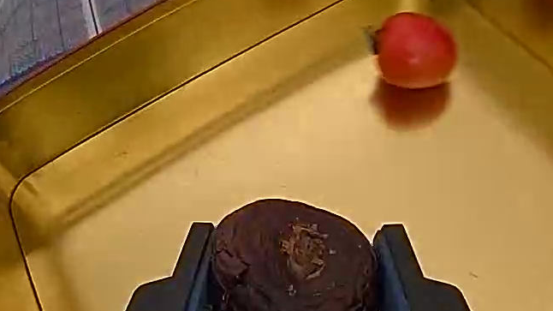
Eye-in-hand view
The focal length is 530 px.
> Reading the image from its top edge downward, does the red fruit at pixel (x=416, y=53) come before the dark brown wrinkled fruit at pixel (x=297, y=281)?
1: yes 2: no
1
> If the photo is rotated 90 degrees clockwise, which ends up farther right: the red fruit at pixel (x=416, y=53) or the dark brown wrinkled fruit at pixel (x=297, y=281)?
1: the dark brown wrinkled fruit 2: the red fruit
2
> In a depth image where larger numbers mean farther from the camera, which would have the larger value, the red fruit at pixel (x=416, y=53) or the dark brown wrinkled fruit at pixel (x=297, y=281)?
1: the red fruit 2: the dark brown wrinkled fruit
1
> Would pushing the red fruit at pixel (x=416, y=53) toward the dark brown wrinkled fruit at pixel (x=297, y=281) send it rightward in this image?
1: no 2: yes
1
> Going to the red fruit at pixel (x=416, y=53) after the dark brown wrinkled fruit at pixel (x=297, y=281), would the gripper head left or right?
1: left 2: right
2
